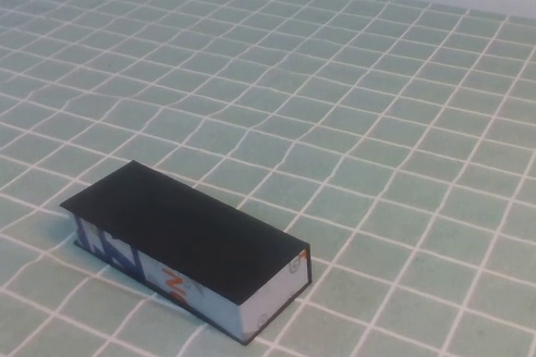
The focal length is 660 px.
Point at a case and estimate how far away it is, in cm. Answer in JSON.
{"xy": [186, 250], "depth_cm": 44.1}
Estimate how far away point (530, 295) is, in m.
0.461
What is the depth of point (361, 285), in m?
0.472
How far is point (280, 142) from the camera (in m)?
0.623
